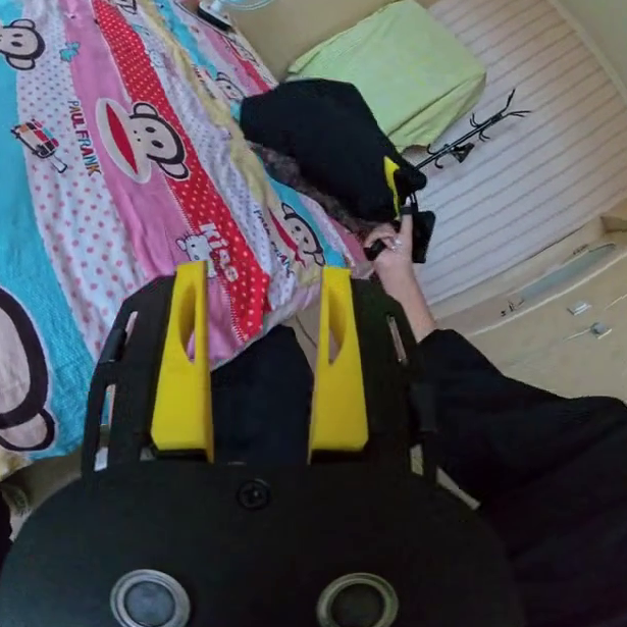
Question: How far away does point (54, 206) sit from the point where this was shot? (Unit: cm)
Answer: around 23.7 centimeters

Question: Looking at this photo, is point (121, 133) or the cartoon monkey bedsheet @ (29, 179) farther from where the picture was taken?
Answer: point (121, 133)

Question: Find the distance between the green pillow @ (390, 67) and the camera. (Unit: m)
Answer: around 1.568 meters

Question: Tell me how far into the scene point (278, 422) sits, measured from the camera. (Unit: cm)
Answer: around 43.3 centimeters

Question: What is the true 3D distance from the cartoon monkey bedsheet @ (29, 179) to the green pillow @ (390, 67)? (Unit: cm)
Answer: around 230.8 centimeters

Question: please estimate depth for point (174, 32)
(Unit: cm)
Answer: around 57.7 centimeters

